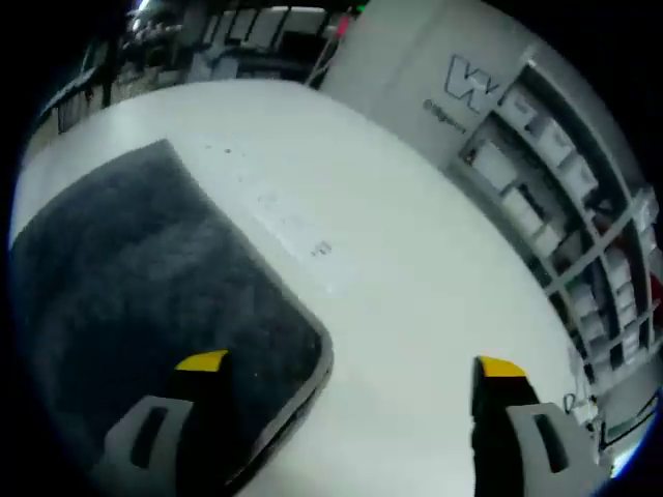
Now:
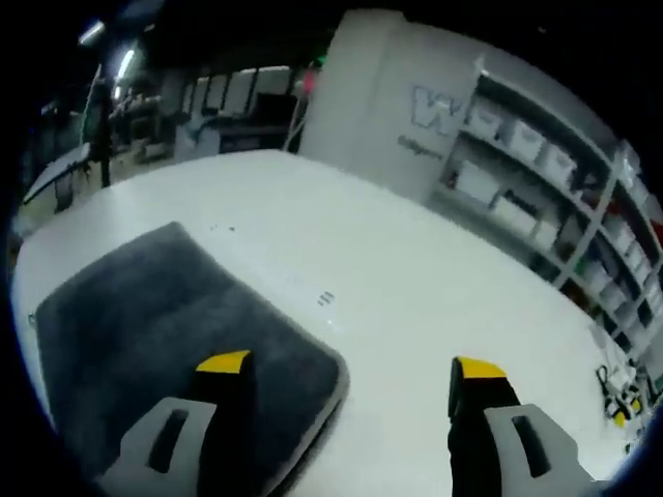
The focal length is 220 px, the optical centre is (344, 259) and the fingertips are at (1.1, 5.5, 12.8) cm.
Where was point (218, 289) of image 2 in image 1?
[193, 217]
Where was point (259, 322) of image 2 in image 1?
[233, 266]
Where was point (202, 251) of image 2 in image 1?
[187, 172]
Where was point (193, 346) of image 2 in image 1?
[152, 287]
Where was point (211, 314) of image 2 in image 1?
[180, 248]
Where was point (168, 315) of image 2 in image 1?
[132, 246]
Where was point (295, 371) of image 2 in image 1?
[269, 339]
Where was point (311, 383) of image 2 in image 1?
[287, 358]
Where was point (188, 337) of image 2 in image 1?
[148, 274]
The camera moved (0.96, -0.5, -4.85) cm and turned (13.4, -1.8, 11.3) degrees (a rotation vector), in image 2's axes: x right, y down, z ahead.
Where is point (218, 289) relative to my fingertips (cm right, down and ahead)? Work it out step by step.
In image 1: (193, 217)
Lens distortion: too large to triangulate
Depth by eye ≈ 21.7 cm
Right of the camera ≈ -14.3 cm
Down from the camera ≈ 3.4 cm
Offset = (right, down, depth) - fingertips = (-14.3, 3.4, 21.7) - (1.1, 5.5, 12.8) = (-15.4, -2.1, 8.9) cm
If I closed now, would that point be between the fingertips? no
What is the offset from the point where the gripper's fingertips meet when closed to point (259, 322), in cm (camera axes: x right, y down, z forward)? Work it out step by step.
In image 1: (233, 266)
Lens distortion: too large to triangulate
Depth by eye ≈ 20.3 cm
Right of the camera ≈ -8.6 cm
Down from the camera ≈ 6.4 cm
Offset = (right, down, depth) - fingertips = (-8.6, 6.4, 20.3) - (1.1, 5.5, 12.8) = (-9.7, 0.9, 7.5) cm
If I closed now, would that point be between the fingertips? no
